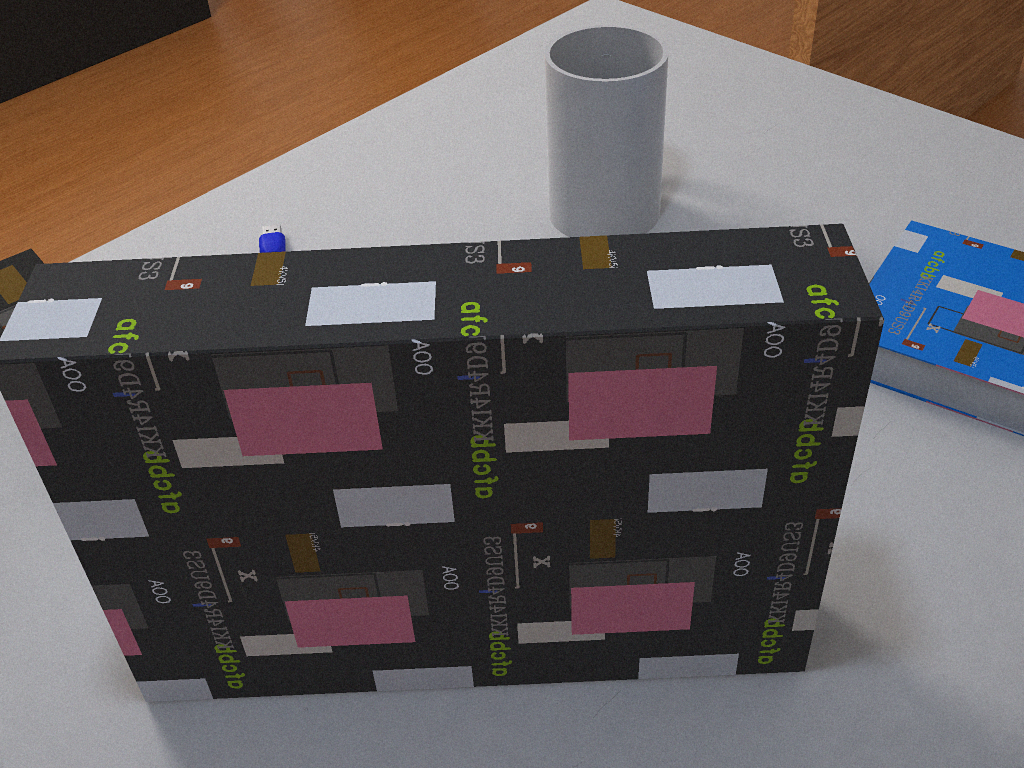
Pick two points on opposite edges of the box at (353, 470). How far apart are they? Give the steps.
Physical size ≈ 28.2 cm
Opposite edges: (45, 486), (855, 445)
Size in pixels = √((855 - 45)² + (486 - 445)²) = 811 px
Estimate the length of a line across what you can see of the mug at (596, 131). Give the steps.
Physical size ≈ 7.0 cm
Opposite edges: (547, 131), (663, 131)
Size in pixels = 663 - 547 = 116 px
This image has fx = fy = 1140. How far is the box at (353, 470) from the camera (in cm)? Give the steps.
Distance = focal length · physical size / size in pixels = 1140 · 28.2 / 811 = 39.6 cm
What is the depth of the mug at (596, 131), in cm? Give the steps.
Distance = focal length · physical size / size in pixels = 1140 · 7.0 / 116 = 68.8 cm
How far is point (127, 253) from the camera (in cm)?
74.1
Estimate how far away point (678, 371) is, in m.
0.369
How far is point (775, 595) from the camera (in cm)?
45.0
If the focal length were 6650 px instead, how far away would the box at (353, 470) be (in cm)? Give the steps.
Distance = focal length · physical size / size in pixels = 6650 · 28.2 / 811 = 231.2 cm
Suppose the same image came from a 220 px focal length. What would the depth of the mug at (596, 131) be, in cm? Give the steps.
Distance = focal length · physical size / size in pixels = 220 · 7.0 / 116 = 13.3 cm
